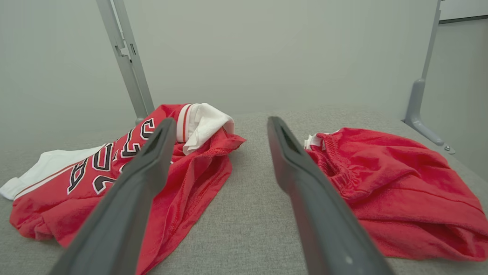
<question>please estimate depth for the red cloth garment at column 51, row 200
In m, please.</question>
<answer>About 0.281 meters</answer>
